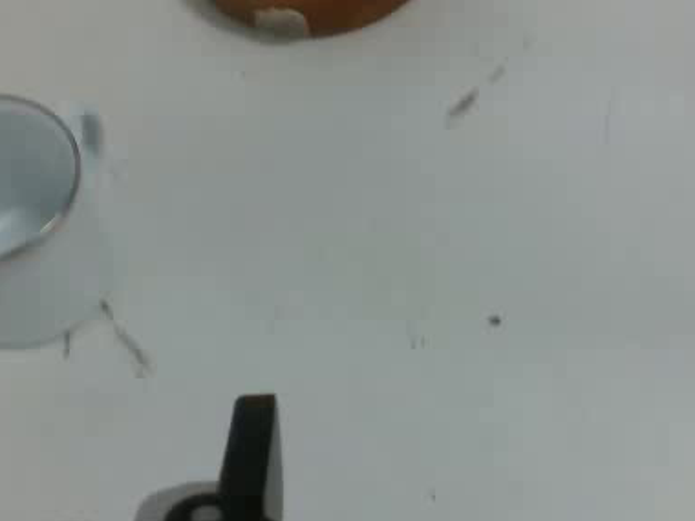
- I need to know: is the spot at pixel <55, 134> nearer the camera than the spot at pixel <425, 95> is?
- Yes
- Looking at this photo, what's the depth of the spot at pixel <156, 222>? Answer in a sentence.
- That's 51.9 cm.
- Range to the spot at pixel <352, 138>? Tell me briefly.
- 54.1 cm from the camera.
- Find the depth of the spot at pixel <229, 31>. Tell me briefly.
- Roughly 57.8 cm.
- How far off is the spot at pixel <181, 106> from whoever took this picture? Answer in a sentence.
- It's 55.4 cm away.
